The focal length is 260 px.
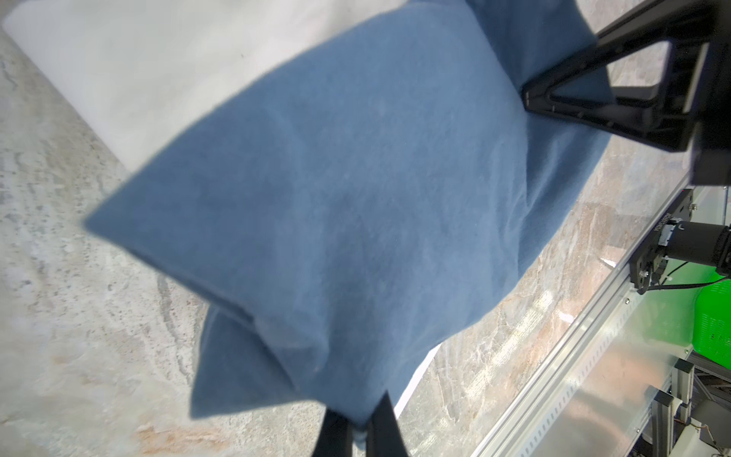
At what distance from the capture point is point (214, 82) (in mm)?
137

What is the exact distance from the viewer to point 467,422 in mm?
313

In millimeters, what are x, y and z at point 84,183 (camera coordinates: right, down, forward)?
(-136, -22, 126)

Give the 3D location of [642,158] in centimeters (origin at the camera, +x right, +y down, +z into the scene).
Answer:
(39.2, -9.6, 35.5)

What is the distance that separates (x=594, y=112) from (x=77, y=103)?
0.269 m

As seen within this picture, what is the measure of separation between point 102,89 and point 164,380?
15.5 centimetres

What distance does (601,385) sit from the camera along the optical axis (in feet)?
1.551

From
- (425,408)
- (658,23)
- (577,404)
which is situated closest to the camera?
(658,23)

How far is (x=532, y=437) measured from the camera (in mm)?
395

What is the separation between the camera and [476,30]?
5.50 inches

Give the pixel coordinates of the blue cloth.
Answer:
[336,198]

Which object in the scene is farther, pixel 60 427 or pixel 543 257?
pixel 543 257

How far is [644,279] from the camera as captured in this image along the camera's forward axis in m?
0.435

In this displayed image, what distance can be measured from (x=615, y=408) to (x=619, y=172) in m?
0.499

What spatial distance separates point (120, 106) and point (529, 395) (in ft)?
1.691

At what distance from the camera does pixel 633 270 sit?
424mm

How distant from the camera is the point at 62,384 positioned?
0.138 m

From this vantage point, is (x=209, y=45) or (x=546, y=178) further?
(x=546, y=178)
